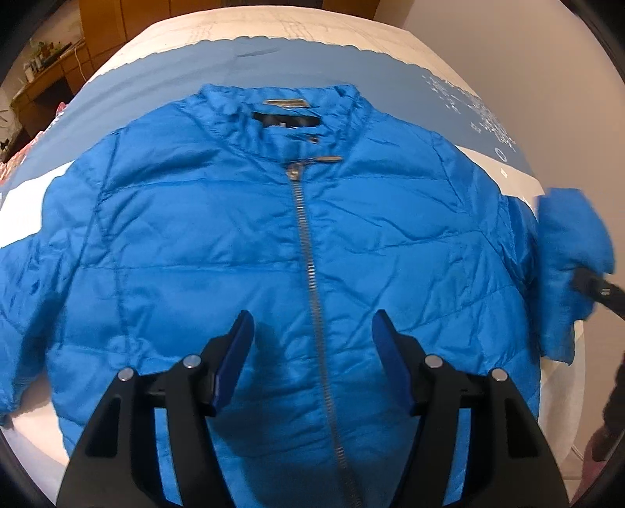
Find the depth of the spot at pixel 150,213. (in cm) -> 14.1 cm
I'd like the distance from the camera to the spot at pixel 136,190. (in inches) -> 5.5 in
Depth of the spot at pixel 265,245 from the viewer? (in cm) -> 15.6 cm
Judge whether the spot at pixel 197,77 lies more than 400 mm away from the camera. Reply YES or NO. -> NO
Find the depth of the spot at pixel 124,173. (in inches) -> 5.4 in
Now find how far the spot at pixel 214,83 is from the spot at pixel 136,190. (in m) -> 0.192 m
